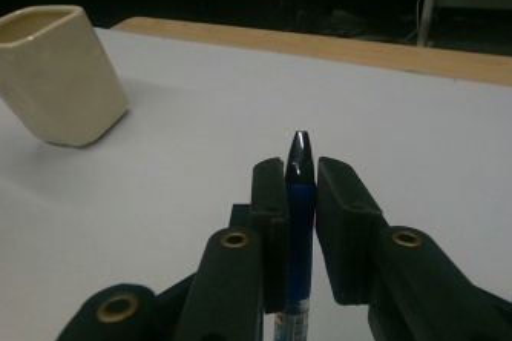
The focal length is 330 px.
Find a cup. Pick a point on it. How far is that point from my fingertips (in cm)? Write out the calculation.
Where the fingertips would meet: pixel (290, 183), depth ~ 11.2 cm
Cup: pixel (34, 51), depth ~ 25.8 cm
Ahead = object depth - fingertip depth = 25.8 - 11.2 = 14.6 cm
Right of the fingertips ~ -18.8 cm
Down from the fingertips ~ -9.4 cm
Total distance = sqrt(ahead**2 + right**2 + down**2) = sqrt(14.6**2 + (-18.8)**2 + (-9.4)**2) = 25.6 cm
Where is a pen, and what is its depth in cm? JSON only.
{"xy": [292, 320], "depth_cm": 9.8}
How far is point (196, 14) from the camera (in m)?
1.410
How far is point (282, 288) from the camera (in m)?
0.074
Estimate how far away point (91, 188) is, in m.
0.284
